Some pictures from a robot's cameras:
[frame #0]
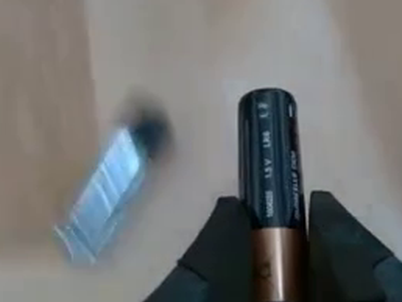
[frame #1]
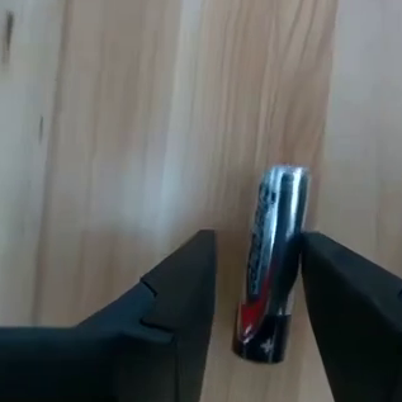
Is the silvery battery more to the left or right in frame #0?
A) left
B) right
A) left
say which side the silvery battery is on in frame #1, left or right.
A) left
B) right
B) right
